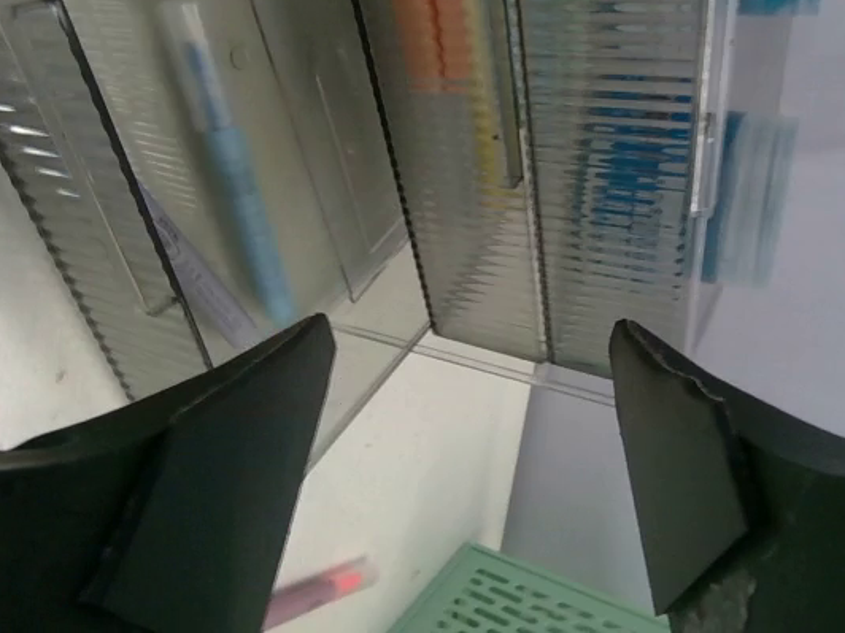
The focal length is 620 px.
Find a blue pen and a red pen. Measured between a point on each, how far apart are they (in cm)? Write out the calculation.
Blue pen: pixel (224, 173), depth ≈ 21.7 cm
Red pen: pixel (320, 586), depth ≈ 31.1 cm
Offset in the image plane ≈ 19.5 cm
Depth offset = 31.1 − 21.7 = 9.4 cm
Total distance = √(offset in the image plane² + depth offset²) = √(19.5² + 9.4²) = 21.6 cm
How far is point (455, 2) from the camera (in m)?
0.172
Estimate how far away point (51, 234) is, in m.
0.165
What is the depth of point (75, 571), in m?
0.063
